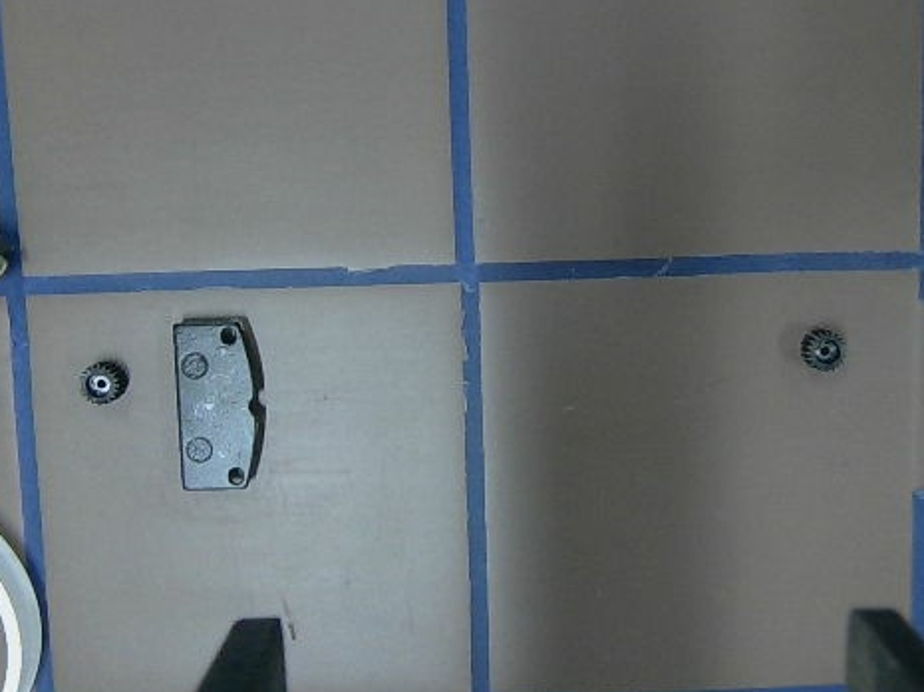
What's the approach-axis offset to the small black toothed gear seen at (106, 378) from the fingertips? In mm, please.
274mm or so.
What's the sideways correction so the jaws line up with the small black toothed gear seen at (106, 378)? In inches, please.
About 7.6in left.
